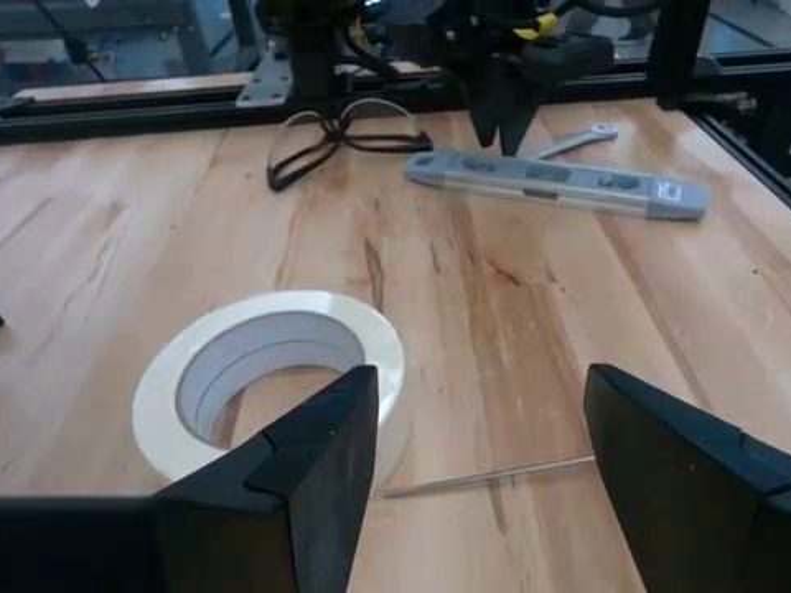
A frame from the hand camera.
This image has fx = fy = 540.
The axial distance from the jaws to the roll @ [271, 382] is 147 millimetres.
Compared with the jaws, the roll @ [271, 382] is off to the left.
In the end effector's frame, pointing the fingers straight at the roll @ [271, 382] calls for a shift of 97 millimetres left and 78 millimetres down.
